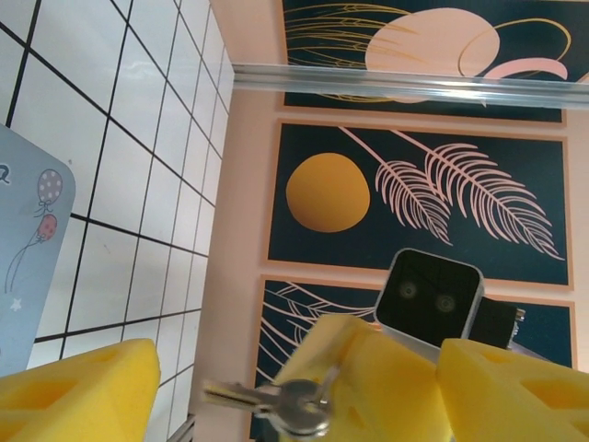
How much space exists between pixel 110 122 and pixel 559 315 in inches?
32.73

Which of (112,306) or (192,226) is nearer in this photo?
(112,306)

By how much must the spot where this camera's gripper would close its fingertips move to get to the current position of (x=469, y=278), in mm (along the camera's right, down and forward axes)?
(82, -8, 77)

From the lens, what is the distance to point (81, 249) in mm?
319

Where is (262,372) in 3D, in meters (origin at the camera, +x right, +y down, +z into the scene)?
(-0.060, 0.298, 0.724)

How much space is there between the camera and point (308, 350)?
10.5cm

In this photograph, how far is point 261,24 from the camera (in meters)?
0.68

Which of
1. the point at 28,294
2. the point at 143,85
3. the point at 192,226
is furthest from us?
the point at 192,226

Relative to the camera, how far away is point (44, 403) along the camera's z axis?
7.1 cm

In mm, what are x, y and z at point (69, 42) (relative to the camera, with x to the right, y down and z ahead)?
(-175, -141, 282)

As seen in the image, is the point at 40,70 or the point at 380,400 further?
the point at 40,70

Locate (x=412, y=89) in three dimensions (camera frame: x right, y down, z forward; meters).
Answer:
(0.265, -0.294, 0.800)

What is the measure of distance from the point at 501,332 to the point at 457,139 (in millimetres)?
712

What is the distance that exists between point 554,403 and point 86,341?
1.216 ft

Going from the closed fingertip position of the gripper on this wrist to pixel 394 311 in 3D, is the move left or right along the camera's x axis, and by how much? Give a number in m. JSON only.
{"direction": "right", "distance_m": 0.049}

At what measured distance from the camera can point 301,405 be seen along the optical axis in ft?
0.33

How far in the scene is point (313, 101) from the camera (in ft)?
2.70

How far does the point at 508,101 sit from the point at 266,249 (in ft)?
2.02

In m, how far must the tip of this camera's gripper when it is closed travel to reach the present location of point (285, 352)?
0.67

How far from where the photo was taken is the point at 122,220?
0.39 meters

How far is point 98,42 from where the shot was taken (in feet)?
1.04

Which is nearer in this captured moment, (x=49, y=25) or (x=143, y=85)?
(x=49, y=25)

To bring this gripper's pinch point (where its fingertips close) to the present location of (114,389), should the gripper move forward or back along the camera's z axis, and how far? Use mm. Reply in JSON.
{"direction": "back", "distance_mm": 21}

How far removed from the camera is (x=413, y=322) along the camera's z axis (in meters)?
0.17

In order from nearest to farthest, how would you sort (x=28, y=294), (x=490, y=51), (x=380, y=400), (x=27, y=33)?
(x=380, y=400) → (x=28, y=294) → (x=27, y=33) → (x=490, y=51)

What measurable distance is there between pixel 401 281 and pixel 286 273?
582 mm

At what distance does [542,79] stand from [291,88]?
53.3 cm
